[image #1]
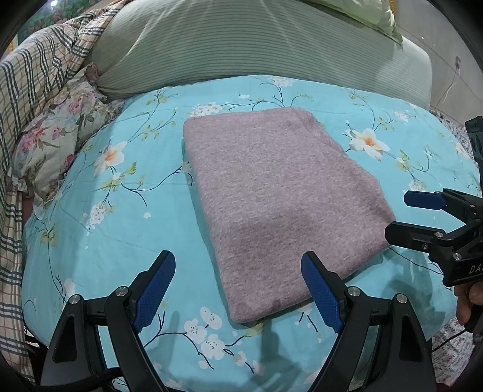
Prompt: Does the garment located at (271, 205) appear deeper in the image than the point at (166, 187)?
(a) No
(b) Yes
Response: (a) No

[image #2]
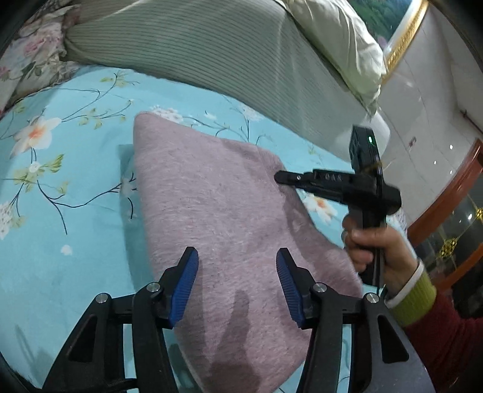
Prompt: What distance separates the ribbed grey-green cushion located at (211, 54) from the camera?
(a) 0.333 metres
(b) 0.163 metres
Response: (a) 0.333 metres

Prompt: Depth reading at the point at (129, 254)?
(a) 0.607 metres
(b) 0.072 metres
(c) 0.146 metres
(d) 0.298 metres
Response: (c) 0.146 metres

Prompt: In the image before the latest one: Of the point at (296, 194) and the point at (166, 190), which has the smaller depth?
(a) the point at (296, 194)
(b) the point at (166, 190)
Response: (a) the point at (296, 194)

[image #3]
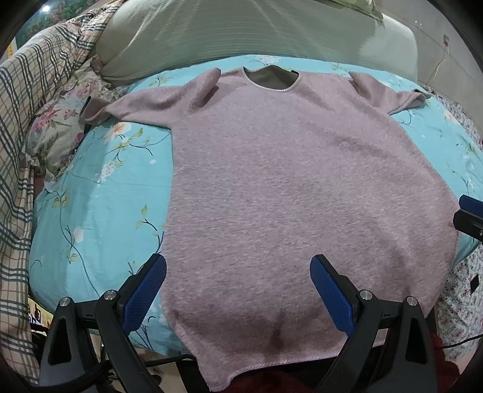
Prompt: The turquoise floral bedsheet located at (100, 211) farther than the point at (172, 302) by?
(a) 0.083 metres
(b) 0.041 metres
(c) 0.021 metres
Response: (a) 0.083 metres

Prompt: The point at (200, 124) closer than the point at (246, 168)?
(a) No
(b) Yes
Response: (a) No

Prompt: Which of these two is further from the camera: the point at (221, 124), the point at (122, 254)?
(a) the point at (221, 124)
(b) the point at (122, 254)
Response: (a) the point at (221, 124)

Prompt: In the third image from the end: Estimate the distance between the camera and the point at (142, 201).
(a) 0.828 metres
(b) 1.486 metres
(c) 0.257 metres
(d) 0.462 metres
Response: (c) 0.257 metres

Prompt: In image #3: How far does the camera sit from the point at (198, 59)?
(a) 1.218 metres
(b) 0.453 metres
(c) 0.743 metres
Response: (b) 0.453 metres

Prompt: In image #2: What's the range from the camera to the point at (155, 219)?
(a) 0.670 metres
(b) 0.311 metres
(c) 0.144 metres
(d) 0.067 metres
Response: (c) 0.144 metres

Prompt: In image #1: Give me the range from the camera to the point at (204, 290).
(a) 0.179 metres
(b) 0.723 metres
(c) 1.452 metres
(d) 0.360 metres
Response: (a) 0.179 metres

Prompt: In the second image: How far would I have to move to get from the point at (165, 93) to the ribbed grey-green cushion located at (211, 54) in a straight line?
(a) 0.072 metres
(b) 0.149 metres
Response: (b) 0.149 metres

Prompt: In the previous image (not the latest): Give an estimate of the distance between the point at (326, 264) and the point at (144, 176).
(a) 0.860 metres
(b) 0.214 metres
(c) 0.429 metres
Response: (b) 0.214 metres

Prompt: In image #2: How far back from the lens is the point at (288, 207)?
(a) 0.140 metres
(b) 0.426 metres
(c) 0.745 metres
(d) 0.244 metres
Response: (d) 0.244 metres

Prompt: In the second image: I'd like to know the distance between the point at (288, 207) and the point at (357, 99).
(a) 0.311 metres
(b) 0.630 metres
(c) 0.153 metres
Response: (b) 0.630 metres

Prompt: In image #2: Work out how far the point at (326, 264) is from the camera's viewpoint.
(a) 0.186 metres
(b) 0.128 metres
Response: (a) 0.186 metres

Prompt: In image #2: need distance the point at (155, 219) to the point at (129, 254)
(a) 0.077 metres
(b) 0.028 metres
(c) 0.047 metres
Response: (c) 0.047 metres

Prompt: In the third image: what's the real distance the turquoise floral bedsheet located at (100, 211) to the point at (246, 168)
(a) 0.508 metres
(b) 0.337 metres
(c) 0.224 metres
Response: (c) 0.224 metres

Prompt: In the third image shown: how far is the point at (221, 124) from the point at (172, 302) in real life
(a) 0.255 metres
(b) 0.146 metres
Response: (a) 0.255 metres

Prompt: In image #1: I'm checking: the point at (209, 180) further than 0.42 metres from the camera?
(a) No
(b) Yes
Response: (a) No

